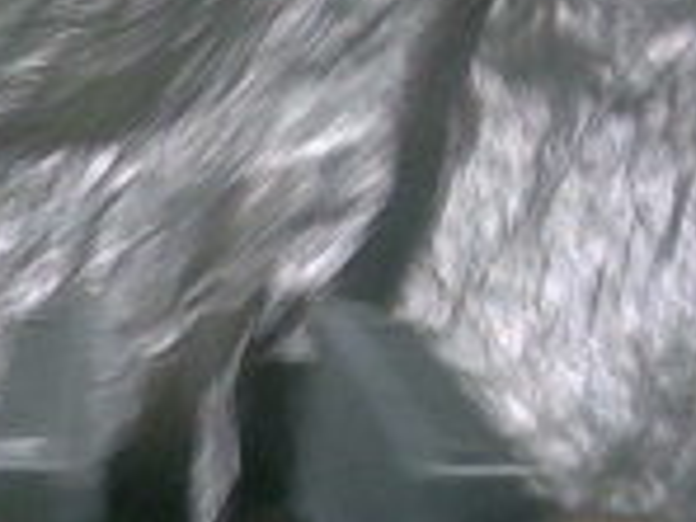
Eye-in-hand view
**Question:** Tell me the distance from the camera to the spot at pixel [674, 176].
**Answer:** 7.3 inches

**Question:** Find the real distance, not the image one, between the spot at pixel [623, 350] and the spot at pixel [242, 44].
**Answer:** 3.0 inches

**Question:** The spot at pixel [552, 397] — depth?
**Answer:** 6.2 inches

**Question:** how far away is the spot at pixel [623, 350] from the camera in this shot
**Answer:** 6.6 inches

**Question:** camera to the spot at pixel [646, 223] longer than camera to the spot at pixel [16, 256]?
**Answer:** yes

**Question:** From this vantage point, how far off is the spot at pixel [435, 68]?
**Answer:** 7.0 inches

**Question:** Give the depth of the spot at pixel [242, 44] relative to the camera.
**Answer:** 6.8 inches

